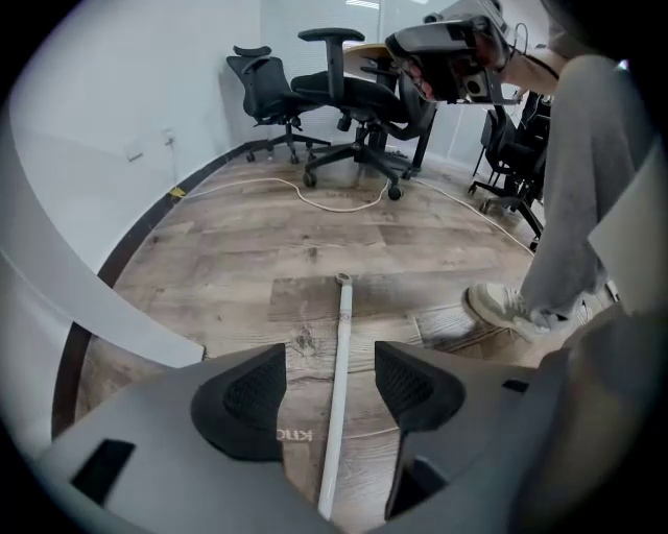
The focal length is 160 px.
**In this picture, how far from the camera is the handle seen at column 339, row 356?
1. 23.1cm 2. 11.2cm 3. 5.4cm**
1

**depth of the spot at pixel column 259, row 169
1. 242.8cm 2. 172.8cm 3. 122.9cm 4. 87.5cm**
4

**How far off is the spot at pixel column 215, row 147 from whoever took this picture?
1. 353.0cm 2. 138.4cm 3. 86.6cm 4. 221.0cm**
3

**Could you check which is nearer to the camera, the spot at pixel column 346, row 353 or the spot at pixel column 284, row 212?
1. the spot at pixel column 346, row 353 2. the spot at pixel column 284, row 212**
1

